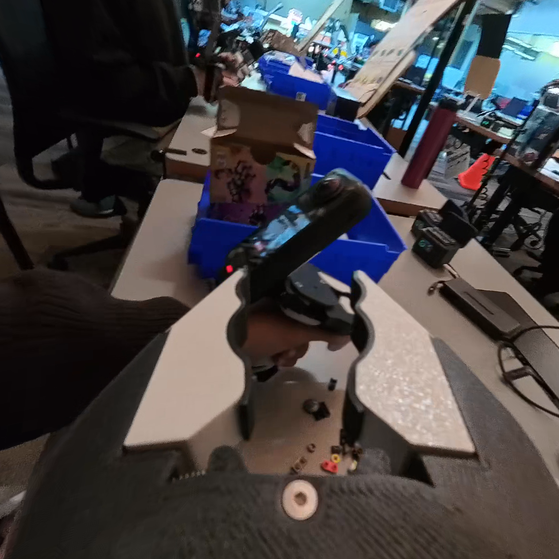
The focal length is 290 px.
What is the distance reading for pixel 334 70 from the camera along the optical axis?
16.315 feet

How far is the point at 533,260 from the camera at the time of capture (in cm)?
241.8

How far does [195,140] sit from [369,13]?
6231mm

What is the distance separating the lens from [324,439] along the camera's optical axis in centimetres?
28.1

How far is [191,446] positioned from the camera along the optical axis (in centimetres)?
6.2

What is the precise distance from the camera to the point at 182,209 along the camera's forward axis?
21.93 inches

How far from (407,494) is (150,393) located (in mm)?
61

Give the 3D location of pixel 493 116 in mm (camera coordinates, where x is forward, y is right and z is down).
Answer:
(2096, 1566, -1171)

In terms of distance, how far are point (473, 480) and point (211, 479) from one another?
49 mm

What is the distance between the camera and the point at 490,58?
6.826ft

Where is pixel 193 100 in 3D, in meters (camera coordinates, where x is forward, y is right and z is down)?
(1.025, -0.273, -0.579)

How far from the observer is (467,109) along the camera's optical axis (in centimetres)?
230.7

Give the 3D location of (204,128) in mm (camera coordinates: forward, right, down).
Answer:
(831, -195, -399)

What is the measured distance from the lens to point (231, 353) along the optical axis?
0.278ft

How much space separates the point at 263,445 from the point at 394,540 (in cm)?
25.6

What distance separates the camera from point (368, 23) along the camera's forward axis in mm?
5123

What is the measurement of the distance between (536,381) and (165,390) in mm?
535

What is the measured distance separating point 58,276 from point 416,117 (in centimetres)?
163.0
